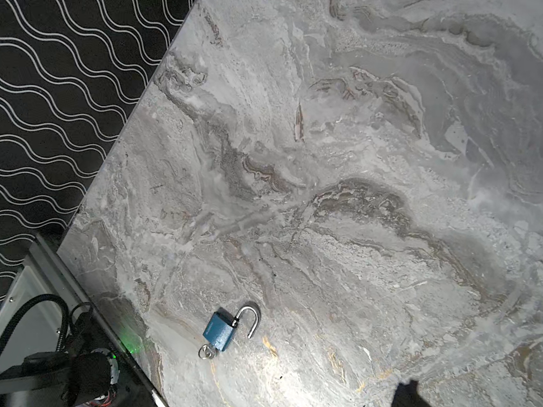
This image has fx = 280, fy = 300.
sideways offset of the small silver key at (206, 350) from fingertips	0.088m to the left
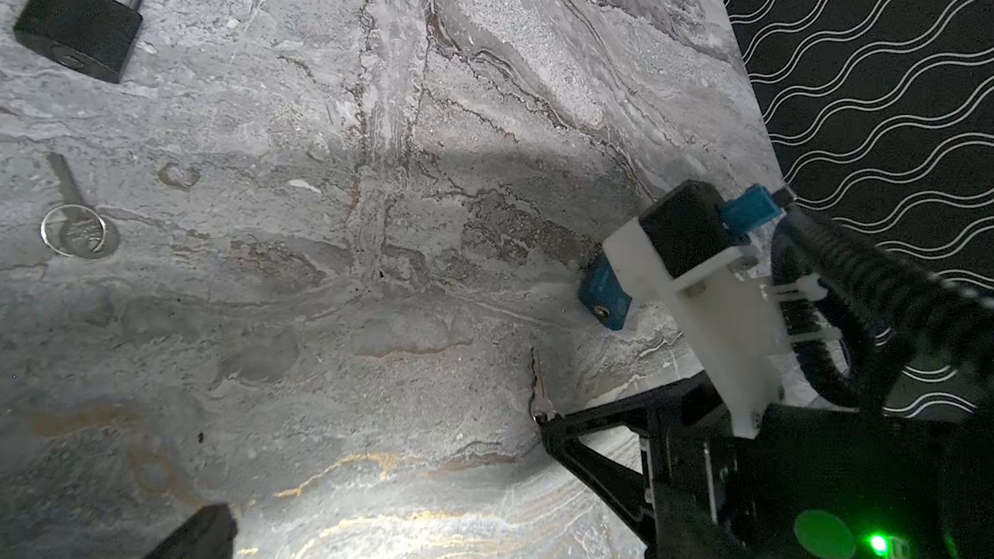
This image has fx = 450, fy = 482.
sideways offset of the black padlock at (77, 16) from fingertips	0.137m to the left
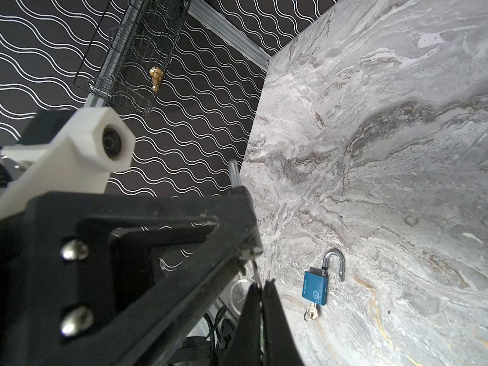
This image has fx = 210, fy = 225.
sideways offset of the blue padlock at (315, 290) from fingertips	0.078m to the right
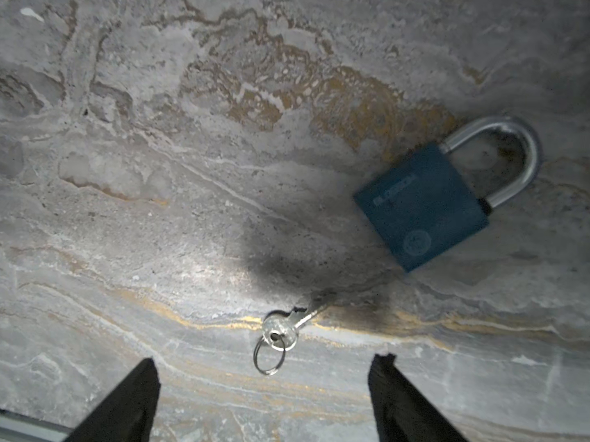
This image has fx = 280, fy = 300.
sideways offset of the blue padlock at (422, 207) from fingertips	0.062m to the right
